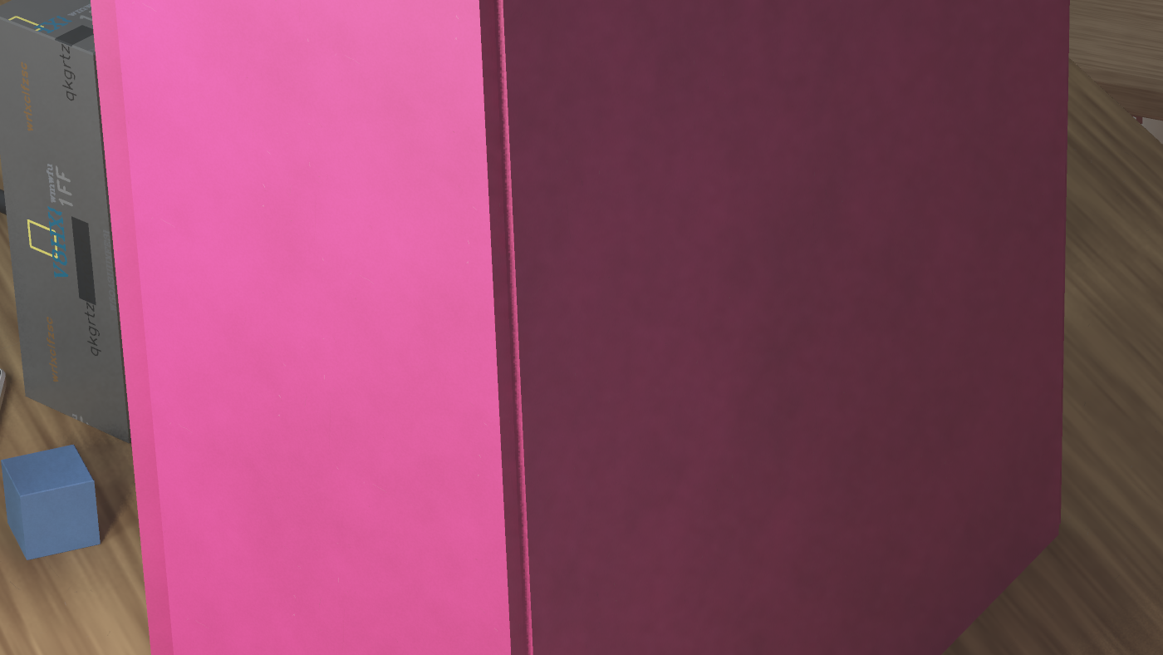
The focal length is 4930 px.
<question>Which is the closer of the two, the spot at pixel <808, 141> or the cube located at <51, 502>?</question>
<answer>the spot at pixel <808, 141></answer>
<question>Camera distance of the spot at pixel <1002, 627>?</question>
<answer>approx. 2.07m</answer>
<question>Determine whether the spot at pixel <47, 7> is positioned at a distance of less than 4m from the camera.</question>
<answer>yes</answer>
